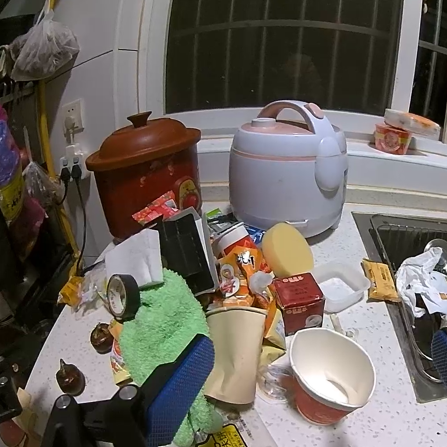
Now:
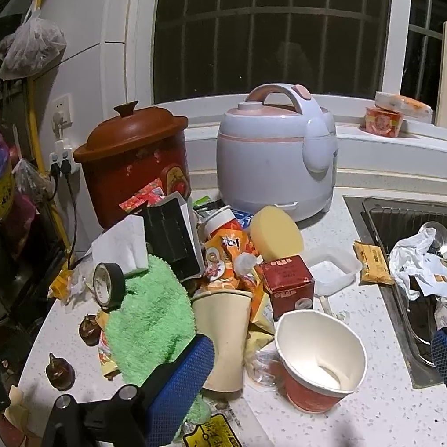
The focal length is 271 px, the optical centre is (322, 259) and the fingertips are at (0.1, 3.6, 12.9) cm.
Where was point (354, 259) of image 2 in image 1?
[363, 277]
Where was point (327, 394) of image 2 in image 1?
[336, 407]
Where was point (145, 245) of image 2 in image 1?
[160, 258]
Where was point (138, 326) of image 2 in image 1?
[154, 339]
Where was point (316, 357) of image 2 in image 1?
[325, 371]
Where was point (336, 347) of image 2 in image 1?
[345, 363]
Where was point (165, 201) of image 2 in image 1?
[180, 216]
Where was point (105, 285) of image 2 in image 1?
[118, 296]
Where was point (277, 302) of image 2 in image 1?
[289, 318]
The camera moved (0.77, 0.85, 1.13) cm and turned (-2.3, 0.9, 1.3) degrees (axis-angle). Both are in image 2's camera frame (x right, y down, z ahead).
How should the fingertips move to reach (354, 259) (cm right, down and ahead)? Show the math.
Same point in image 1: (363, 277)
Lens distortion: small
With the camera's turn undone = (363, 277) rotated by (2.3, -0.9, -1.3) degrees = (359, 265)
Disparity in y = 265 - 259 = 6 px, too small to triangulate
Depth ≈ 38.0 cm
Right of the camera = (x - centre x) * depth / focal length = (354 - 322) * 38.0 / 271 = 4.5 cm
Down from the camera = (y - centre y) * depth / focal length = (259 - 259) * 38.0 / 271 = 0.0 cm
Offset = (right, down, depth) - fingertips = (4.5, 0.0, 38.0) - (0.1, 3.6, 12.9) = (4.4, -3.6, 25.1) cm
Would closing now pinch that exact spot? no
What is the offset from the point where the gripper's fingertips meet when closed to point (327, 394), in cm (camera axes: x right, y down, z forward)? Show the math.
Same point in image 1: (336, 407)
Lens distortion: too large to triangulate
Depth ≈ 17.5 cm
Right of the camera ≈ 0.3 cm
Down from the camera ≈ 9.5 cm
Offset = (right, down, depth) - fingertips = (0.3, 9.5, 17.5) - (0.1, 3.6, 12.9) = (0.2, 5.9, 4.6) cm
Would closing now pinch that exact spot? no
